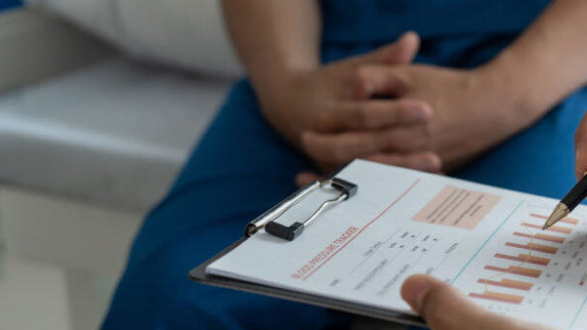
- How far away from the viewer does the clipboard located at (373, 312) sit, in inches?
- Around 25.9in
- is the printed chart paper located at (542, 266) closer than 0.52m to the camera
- No
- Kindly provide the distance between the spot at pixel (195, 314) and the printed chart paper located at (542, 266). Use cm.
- Around 26.3cm
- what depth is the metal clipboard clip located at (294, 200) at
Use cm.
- Around 73.3cm
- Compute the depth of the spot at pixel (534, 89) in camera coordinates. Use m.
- Around 0.915m
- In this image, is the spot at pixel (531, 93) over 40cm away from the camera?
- Yes
